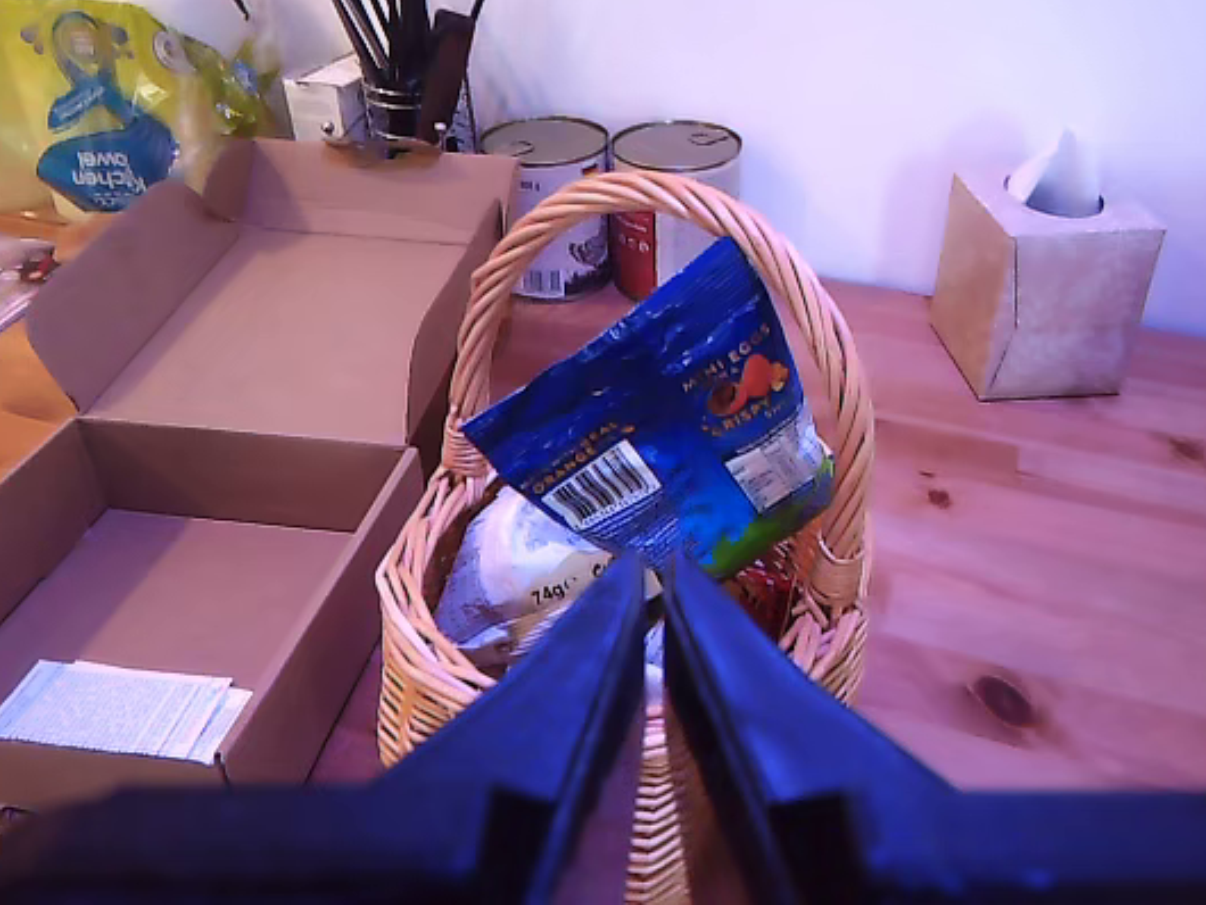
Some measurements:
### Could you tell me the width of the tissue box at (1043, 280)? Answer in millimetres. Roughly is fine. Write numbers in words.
One hundred thirty-seven millimetres

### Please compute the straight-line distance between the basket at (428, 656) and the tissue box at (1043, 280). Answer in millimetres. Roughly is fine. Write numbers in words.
Four hundred fifty-eight millimetres

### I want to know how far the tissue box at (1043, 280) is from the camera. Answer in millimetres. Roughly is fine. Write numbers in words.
Six hundred thirty-eight millimetres

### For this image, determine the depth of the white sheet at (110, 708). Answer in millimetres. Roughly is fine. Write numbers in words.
Four hundred eighty-one millimetres

